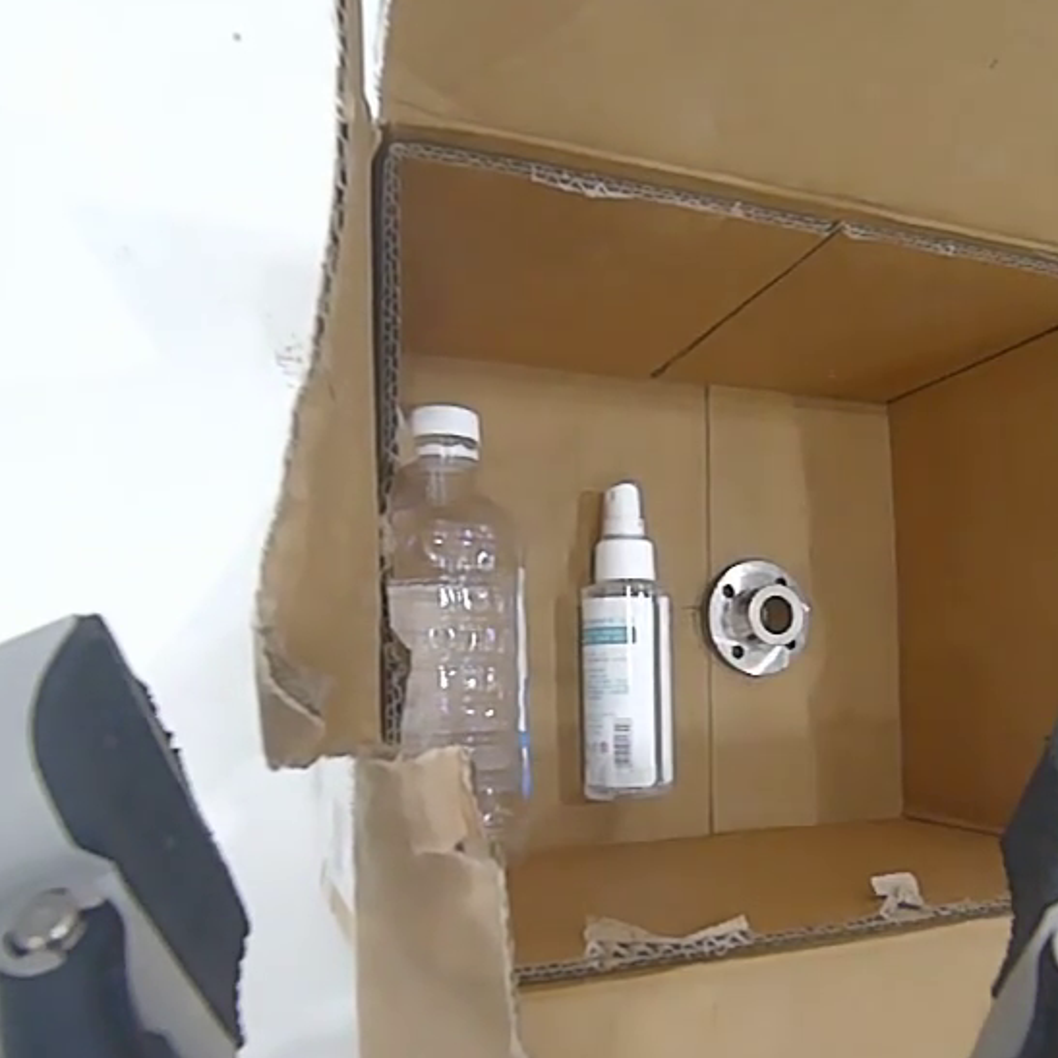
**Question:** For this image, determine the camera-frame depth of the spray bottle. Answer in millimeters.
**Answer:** 402 millimetres

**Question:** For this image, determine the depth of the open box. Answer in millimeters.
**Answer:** 265 millimetres

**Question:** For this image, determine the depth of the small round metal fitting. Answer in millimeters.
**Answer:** 459 millimetres

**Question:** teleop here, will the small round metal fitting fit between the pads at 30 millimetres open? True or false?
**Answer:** False

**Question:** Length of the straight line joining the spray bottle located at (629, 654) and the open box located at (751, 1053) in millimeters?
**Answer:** 181 millimetres

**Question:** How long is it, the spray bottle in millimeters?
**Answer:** 141 millimetres

